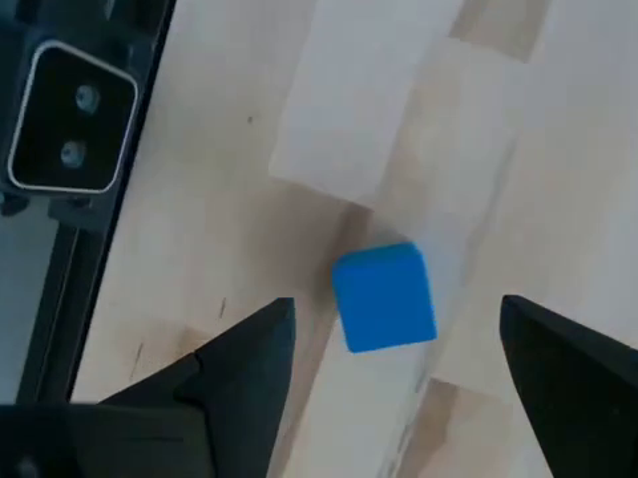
Q: From the wrist camera view, how far is the blue cube at (384, 298) from the fingertips, in cm?
A: I'd put it at 3.8cm.
